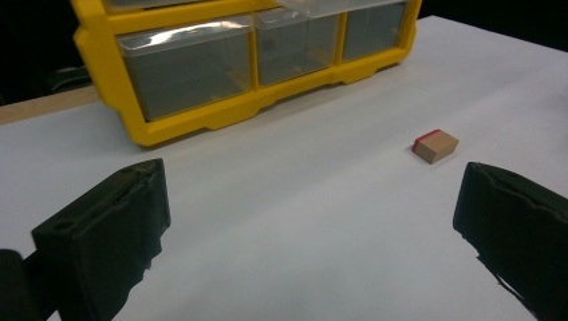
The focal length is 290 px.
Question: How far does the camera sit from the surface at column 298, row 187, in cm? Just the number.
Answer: 25.2

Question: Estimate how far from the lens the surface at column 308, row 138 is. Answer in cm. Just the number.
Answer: 30.4

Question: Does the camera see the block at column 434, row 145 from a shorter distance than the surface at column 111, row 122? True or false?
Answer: True

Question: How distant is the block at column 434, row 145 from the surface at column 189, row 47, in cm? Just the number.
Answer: 24.0

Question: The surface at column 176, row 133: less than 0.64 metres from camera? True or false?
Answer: True

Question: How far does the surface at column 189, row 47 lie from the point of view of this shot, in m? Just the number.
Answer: 0.253

